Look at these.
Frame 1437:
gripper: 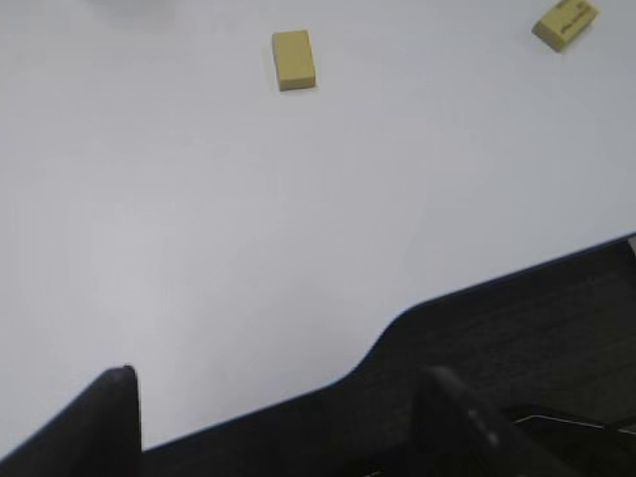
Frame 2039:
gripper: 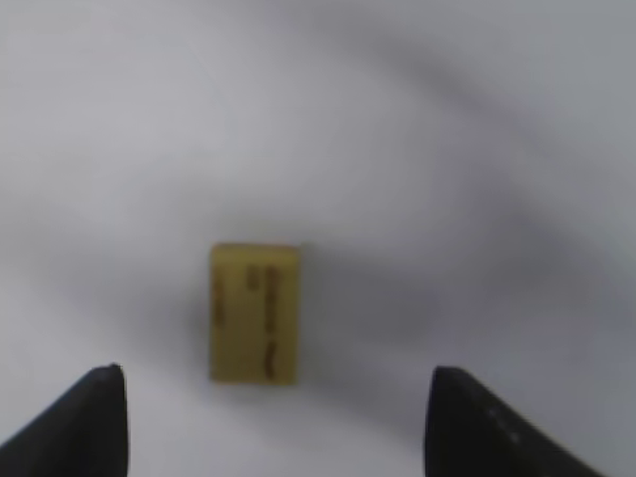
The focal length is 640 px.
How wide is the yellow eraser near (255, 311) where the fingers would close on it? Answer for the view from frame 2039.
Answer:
2.0 cm.
